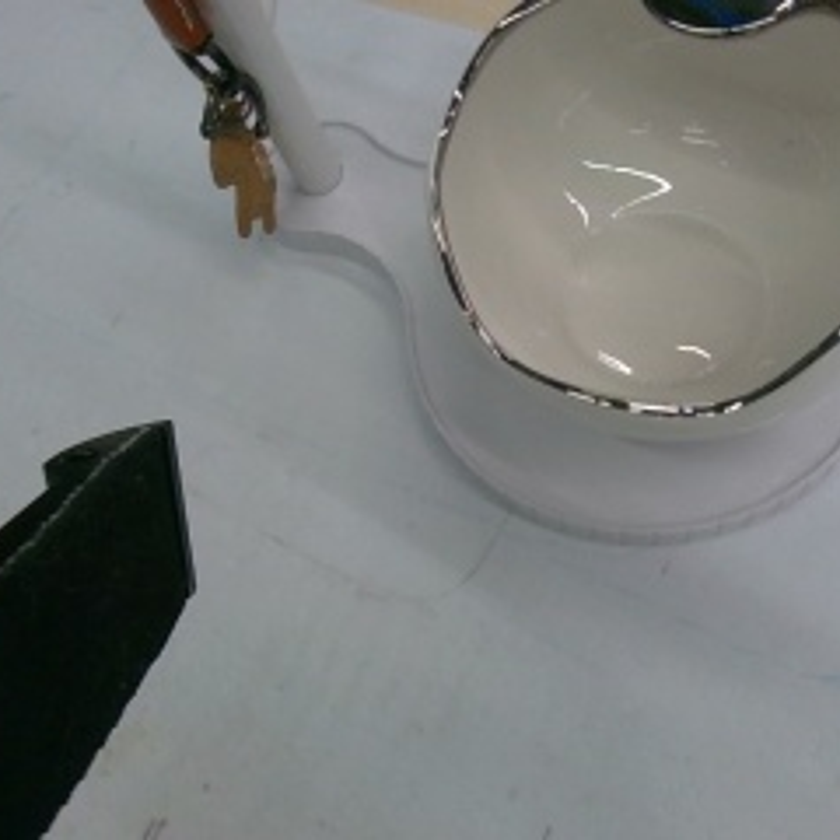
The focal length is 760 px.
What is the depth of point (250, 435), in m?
0.294
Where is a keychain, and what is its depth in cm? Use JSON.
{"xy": [236, 131], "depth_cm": 26.4}
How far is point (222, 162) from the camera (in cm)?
27.0
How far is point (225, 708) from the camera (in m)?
0.257
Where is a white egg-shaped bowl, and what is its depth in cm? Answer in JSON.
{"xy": [691, 169], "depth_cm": 25.5}
